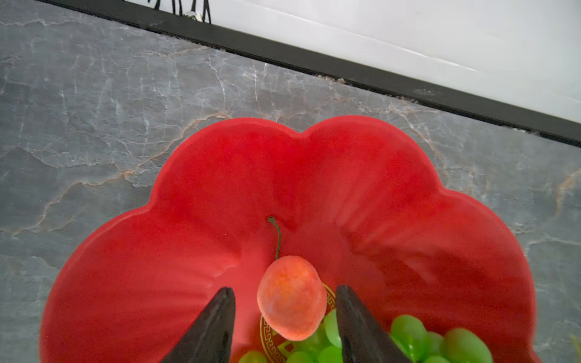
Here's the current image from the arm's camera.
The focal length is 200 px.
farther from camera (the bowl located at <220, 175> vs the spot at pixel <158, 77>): the spot at pixel <158, 77>
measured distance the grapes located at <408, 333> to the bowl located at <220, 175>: 5 inches
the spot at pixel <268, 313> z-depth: 5 inches
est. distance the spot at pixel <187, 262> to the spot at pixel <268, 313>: 2 inches
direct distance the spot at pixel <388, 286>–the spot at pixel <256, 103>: 7 inches
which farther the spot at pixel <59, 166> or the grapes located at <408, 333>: the spot at pixel <59, 166>
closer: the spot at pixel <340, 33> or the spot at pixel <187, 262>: the spot at pixel <187, 262>
